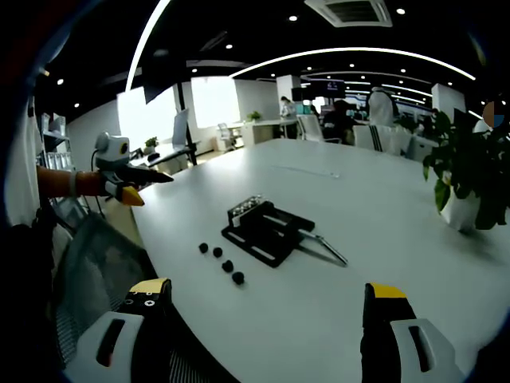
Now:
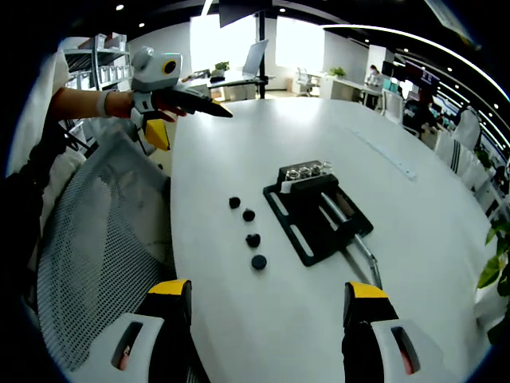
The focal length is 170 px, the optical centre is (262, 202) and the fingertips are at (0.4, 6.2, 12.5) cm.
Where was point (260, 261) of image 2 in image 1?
[239, 276]
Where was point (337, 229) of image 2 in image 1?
[284, 235]
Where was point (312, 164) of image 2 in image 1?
[250, 199]
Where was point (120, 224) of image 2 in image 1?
[118, 295]
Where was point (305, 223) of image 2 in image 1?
[260, 240]
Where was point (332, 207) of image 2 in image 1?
[275, 221]
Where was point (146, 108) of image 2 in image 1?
[116, 180]
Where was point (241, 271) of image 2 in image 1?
[227, 290]
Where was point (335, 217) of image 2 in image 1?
[279, 226]
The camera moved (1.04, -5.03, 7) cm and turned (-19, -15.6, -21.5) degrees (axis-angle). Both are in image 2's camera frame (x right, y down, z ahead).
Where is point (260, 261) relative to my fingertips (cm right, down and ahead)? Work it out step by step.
Match in image 1: (239, 276)
Lens distortion: small
With the camera's turn undone = (239, 276) rotated by (19, 15.6, 21.5) degrees = (272, 212)
Disparity in y = 212 − 261 = -49 px
Pixels from centre = 212 − 202 = 10 px
Depth = (focal length × move down − pixels from centre × move ahead) ÷ disparity = (170 × (-5.03) − 10 × 7) ÷ (-49) = (-855.1 − 70) ÷ (-49) = -925.1 ÷ (-49) = 18.9 cm
Right of the camera ≈ -0.3 cm
Down from the camera ≈ 6.9 cm
From the fingertips = (right, down, depth) − fingertips = (-0.3, 6.9, 18.9) − (0.4, 6.2, 12.5) = (-0.7, 0.7, 6.4) cm
Between the fingers? no
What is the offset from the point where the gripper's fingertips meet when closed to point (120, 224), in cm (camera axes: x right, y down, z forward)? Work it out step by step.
Match in image 1: (118, 295)
Lens distortion: too large to triangulate
Depth ≈ 18.3 cm
Right of the camera ≈ -20.9 cm
Down from the camera ≈ 3.2 cm
From the fingertips = (right, down, depth) − fingertips = (-20.9, 3.2, 18.3) − (0.4, 6.2, 12.5) = (-21.3, -3.0, 5.8) cm
Between the fingers? no
